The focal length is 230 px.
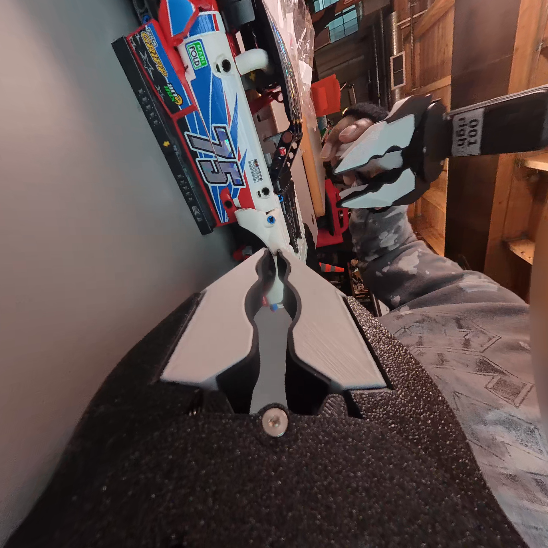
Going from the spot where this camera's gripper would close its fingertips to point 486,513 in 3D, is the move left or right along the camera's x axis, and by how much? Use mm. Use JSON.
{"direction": "right", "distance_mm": 39}

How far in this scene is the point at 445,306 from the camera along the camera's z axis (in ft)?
1.129

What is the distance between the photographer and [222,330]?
79 mm

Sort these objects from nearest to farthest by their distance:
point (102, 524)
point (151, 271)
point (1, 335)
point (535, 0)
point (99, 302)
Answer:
point (102, 524)
point (1, 335)
point (99, 302)
point (151, 271)
point (535, 0)

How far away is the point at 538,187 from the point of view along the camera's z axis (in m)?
3.168

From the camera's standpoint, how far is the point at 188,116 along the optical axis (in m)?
0.123

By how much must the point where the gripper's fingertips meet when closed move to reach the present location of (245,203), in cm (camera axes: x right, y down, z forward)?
(-1.8, -3.0, -0.8)

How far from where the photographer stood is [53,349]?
0.226 ft

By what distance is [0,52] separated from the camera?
0.224 ft

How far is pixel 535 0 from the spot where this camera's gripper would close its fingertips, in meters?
4.542

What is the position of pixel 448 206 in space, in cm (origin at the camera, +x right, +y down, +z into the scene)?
(301.0, -116.9, 396.5)

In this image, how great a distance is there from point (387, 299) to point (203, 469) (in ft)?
1.509

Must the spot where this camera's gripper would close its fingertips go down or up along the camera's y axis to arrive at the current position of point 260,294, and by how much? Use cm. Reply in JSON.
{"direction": "down", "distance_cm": 2.4}

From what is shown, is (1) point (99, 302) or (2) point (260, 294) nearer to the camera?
(1) point (99, 302)

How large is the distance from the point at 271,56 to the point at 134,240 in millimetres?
125

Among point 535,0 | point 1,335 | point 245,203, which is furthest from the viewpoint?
point 535,0

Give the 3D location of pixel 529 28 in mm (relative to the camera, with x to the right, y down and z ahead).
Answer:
(2780, -2665, 2500)

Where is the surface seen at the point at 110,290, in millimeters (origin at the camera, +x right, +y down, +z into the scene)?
(-62, 6, 88)

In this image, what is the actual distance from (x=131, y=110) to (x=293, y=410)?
10.22 inches

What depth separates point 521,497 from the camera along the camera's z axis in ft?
0.616

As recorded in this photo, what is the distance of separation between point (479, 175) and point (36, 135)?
477.1cm

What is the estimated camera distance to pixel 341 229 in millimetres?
1306

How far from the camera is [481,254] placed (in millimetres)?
3776

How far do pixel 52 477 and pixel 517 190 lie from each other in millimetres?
4906

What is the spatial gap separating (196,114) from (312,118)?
0.564 m

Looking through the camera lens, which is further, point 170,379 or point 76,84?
point 76,84

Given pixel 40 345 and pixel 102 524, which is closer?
pixel 102 524
